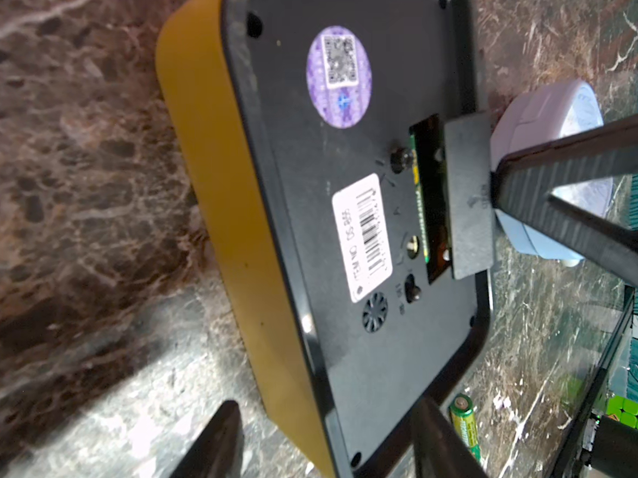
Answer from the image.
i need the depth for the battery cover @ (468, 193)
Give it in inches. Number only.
4.6
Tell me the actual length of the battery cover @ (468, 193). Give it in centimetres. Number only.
5.2
